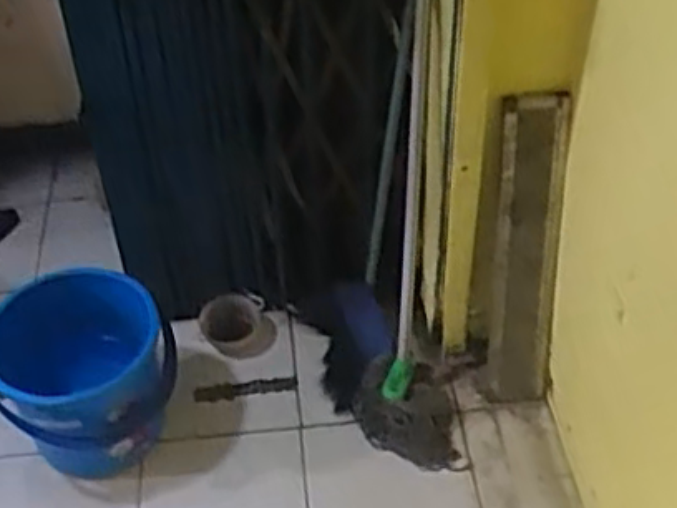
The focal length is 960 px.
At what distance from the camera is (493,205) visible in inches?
62.96

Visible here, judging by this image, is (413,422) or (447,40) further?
(413,422)

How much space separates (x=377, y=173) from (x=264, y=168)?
0.203 metres

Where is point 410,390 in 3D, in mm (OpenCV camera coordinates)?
(126, 240, 1682)

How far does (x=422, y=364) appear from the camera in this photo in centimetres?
175.3

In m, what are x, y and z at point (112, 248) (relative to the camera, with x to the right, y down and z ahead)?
(-0.471, -0.012, 1.983)

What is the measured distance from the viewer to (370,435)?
5.613ft

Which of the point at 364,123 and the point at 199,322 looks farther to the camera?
the point at 199,322

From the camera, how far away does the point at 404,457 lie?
66.30 inches

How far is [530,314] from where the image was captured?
5.560 ft

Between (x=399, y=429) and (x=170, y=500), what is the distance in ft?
1.365

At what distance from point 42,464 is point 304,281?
58.6 cm

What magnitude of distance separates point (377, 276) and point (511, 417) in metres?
0.349

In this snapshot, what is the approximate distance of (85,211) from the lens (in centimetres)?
200.0

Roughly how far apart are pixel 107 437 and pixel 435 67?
0.794m

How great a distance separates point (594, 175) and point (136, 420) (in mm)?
824

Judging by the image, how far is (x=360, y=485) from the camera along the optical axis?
5.484 feet

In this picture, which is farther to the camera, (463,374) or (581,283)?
(463,374)

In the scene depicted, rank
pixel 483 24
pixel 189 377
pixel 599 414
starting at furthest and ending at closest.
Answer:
pixel 189 377 > pixel 599 414 > pixel 483 24

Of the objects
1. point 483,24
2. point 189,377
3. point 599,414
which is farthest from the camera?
point 189,377

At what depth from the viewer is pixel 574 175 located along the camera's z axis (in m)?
1.527

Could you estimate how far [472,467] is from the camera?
1668 mm

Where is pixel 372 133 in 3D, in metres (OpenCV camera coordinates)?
(0.057, -0.203, 1.627)
